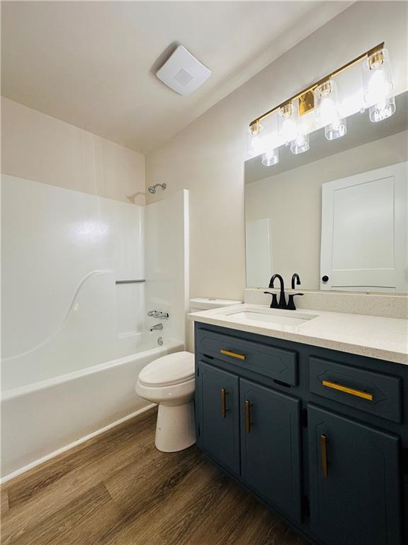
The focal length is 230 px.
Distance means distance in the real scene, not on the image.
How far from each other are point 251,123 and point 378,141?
828 mm

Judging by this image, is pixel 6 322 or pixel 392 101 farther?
pixel 6 322

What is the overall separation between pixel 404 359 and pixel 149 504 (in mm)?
1326

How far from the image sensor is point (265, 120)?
1608 mm

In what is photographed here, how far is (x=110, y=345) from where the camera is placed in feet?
7.59

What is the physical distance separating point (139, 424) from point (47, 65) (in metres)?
2.64

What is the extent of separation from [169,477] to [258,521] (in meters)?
0.50

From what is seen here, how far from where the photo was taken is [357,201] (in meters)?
1.22

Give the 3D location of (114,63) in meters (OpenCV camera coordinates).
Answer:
(-0.61, -1.42, 1.57)

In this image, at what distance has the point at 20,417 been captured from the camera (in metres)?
1.35

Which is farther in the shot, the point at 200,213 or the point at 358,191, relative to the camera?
the point at 200,213

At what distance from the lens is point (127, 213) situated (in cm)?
258

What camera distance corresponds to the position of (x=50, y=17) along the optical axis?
50.5 inches

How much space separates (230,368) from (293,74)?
5.97 ft

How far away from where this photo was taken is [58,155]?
83.0 inches

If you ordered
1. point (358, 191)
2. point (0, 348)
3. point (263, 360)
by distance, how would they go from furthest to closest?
point (0, 348) > point (358, 191) > point (263, 360)

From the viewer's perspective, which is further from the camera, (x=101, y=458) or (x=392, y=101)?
(x=101, y=458)

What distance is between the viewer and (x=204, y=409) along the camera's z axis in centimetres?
132

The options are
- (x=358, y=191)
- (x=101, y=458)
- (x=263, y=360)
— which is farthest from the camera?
(x=101, y=458)

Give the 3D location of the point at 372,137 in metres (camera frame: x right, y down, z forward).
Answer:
(0.85, -0.68, 1.17)

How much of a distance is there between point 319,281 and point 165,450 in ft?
4.71

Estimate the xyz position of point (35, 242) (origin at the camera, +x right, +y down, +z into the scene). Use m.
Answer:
(-1.42, -0.25, 1.94)

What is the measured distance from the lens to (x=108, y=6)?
1233 mm
